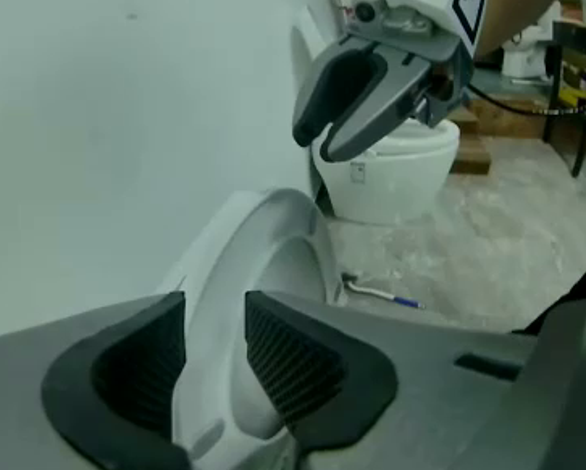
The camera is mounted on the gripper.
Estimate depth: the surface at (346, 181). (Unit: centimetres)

113.8 centimetres

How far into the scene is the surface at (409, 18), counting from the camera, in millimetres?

139 millimetres

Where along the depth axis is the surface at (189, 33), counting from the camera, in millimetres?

328 millimetres

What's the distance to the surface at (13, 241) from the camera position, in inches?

6.2 inches

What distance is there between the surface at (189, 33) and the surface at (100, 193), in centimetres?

35.1 centimetres

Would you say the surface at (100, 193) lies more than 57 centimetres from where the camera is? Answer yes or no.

no

